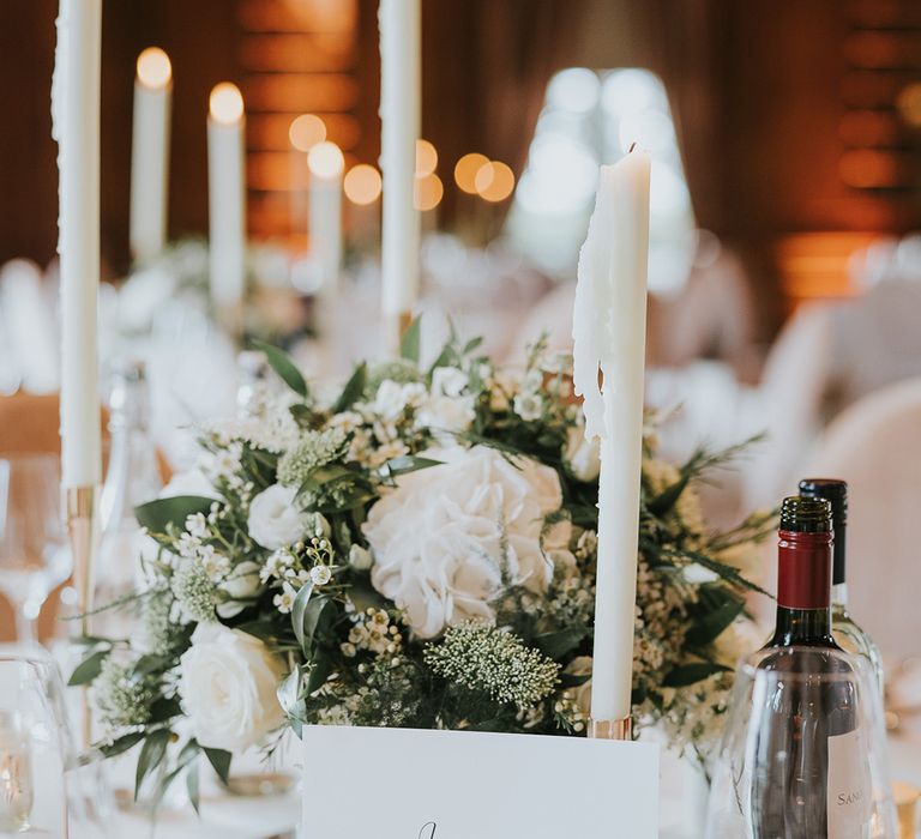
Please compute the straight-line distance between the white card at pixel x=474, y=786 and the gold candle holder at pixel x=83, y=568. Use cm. 30.8cm
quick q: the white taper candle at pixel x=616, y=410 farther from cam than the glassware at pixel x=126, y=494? no
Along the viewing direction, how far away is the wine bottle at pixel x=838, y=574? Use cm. 97.6cm
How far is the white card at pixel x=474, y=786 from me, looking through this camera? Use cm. 88.3cm
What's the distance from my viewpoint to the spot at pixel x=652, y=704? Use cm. 100.6cm
